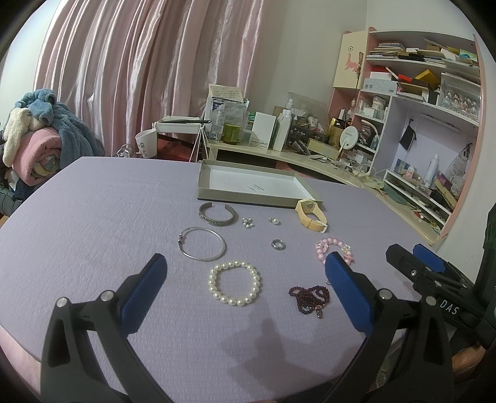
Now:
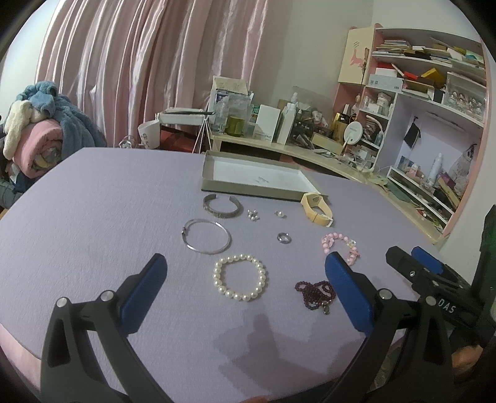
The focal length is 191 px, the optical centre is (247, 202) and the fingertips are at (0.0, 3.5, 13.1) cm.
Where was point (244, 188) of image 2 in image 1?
[239, 196]
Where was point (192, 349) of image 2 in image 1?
[192, 347]
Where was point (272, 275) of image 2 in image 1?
[266, 281]
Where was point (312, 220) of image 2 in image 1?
[306, 226]
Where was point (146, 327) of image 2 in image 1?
[145, 325]
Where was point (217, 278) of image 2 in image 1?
[212, 284]
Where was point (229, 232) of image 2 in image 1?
[224, 239]
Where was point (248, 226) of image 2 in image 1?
[243, 234]
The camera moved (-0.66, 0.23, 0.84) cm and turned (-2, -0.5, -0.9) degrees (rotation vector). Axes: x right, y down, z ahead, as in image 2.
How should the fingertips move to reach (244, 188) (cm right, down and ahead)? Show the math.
Match in image 1: (239, 196)
Lens distortion: small
Without the rotation = (239, 196) rotated by (2, 0.5, 0.9) degrees = (241, 189)
Shift in x = 241 - 244 = -3 px, too small to triangulate
Depth: about 38.7 cm
Right of the camera: about -0.6 cm
Down from the camera: about -3.0 cm
From the fingertips = (right, down, depth) - fingertips = (-0.6, -3.0, 38.7) - (0.0, 3.5, 13.1) = (-0.6, -6.5, 25.6) cm
Would closing now pinch that exact spot? no
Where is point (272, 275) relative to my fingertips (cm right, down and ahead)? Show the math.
Match in image 1: (266, 281)
Lens distortion: small
Without the rotation = (266, 281) rotated by (2, 0.5, 0.9) degrees = (266, 274)
Shift in x = 266 - 272 = -6 px, too small to triangulate
Depth: about 23.6 cm
Right of the camera: about 3.3 cm
Down from the camera: about 9.5 cm
From the fingertips = (right, down, depth) - fingertips = (3.3, 9.5, 23.6) - (0.0, 3.5, 13.1) = (3.3, 6.0, 10.5) cm
Would closing now pinch that exact spot? no
